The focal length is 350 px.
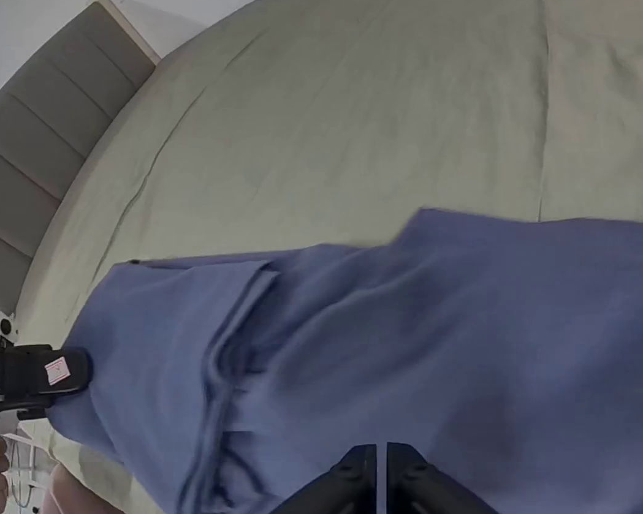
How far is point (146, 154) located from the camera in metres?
0.51

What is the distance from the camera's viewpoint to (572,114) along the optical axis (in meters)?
0.20

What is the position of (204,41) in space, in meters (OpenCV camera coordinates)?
(-0.335, -0.588, 0.820)

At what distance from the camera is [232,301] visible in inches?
7.89

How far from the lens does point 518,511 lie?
0.322 ft

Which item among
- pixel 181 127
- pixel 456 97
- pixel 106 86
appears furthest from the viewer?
pixel 106 86

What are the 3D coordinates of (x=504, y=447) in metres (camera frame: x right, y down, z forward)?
(0.073, 0.076, 0.112)

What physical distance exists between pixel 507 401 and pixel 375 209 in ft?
0.48

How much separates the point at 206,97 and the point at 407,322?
0.51m

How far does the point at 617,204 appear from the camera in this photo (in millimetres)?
150

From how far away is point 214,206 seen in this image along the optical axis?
323mm

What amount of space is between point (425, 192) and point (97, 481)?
1.208 feet

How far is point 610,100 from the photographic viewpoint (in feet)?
0.61

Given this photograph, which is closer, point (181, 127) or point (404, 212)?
point (404, 212)

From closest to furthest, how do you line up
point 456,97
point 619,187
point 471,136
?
point 619,187, point 471,136, point 456,97

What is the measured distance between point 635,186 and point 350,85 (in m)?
0.27

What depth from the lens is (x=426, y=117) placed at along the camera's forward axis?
0.25 m

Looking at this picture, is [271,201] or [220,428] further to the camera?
[271,201]

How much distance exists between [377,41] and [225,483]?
442 mm

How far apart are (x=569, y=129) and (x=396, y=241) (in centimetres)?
14.9

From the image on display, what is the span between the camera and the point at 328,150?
0.931 feet

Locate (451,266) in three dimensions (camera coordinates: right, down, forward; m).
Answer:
(0.065, 0.004, 0.167)

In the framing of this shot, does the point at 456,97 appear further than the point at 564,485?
Yes
